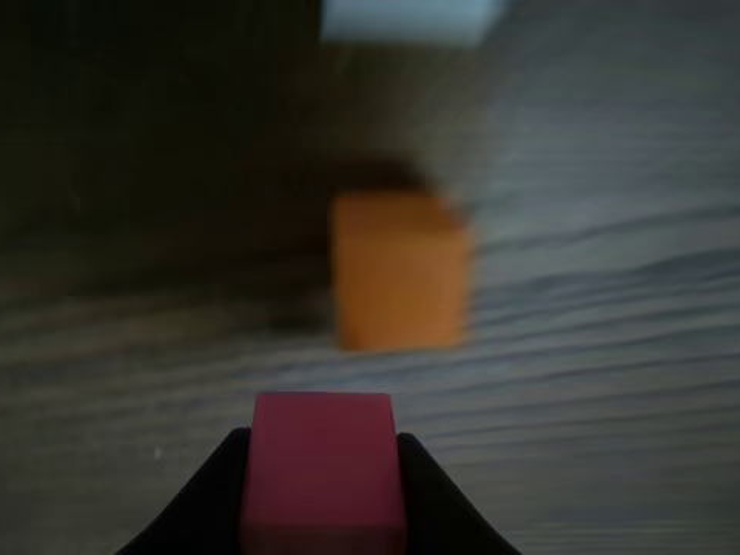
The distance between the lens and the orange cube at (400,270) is 9.7 centimetres.
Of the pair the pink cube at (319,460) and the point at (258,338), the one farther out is the point at (258,338).
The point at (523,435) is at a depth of 15.8 centimetres.
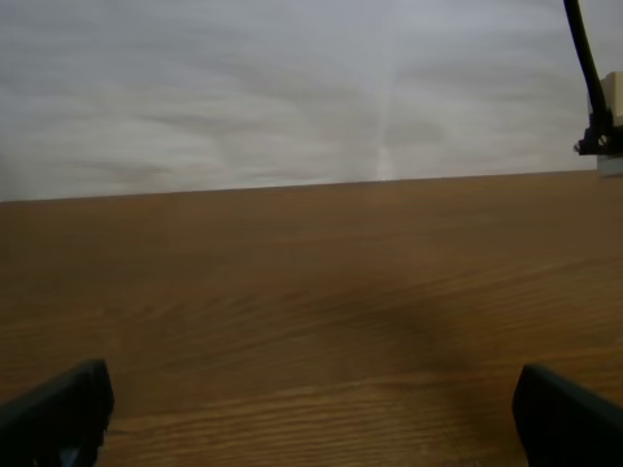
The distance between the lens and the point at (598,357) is 35.8 centimetres.
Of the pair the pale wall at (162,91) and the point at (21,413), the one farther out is the pale wall at (162,91).
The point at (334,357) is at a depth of 34.8 centimetres.
